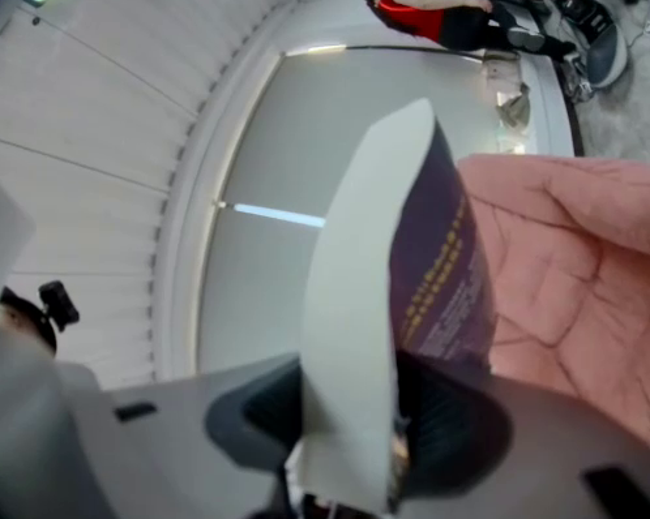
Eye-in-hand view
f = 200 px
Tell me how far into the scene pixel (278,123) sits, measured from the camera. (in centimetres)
145.6 cm
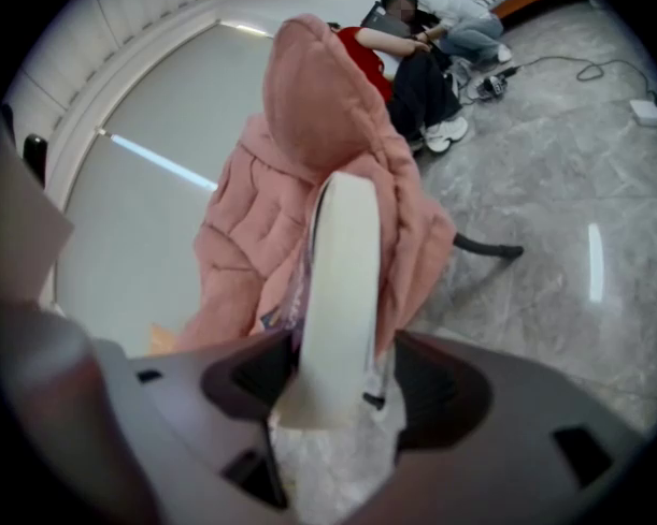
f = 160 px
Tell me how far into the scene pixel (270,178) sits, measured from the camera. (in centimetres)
51.4 cm
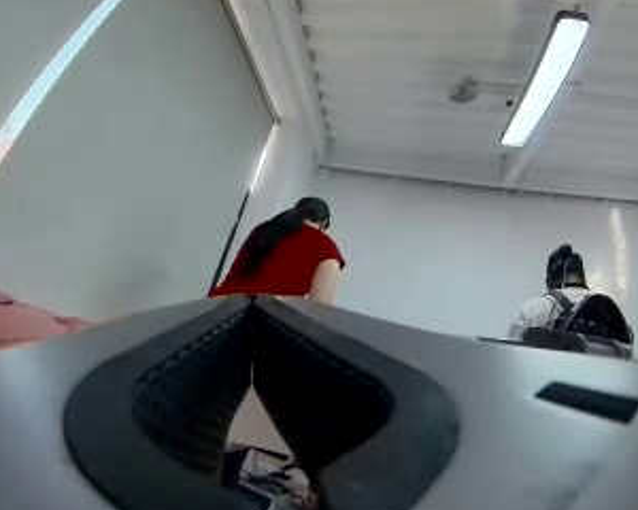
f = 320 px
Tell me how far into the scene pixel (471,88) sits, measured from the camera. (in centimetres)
180.5 cm
